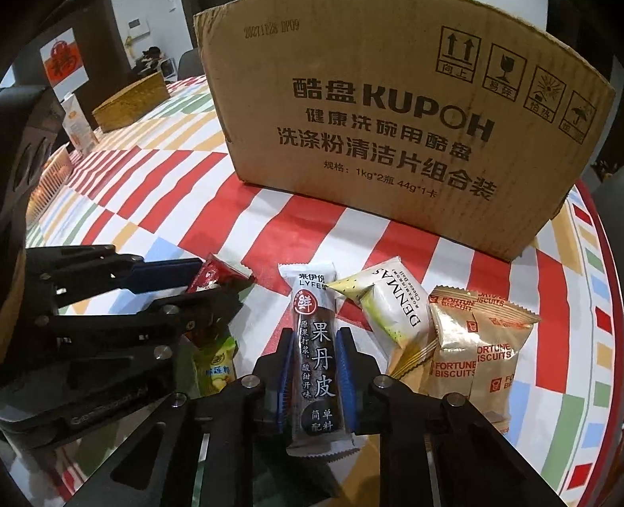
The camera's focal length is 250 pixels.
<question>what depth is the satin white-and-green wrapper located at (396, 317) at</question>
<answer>About 10.6 cm.</answer>
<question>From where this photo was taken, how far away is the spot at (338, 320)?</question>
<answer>About 13.4 cm.</answer>
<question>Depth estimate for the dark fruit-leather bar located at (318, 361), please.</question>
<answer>About 10.2 cm.</answer>
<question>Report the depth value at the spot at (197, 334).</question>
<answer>About 12.2 cm.</answer>
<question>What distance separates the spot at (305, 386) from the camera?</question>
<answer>About 9.4 cm.</answer>
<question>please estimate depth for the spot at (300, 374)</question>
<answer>About 9.8 cm.</answer>
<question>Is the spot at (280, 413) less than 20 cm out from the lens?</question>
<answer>Yep.</answer>
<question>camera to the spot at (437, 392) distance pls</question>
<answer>About 8.3 cm.</answer>
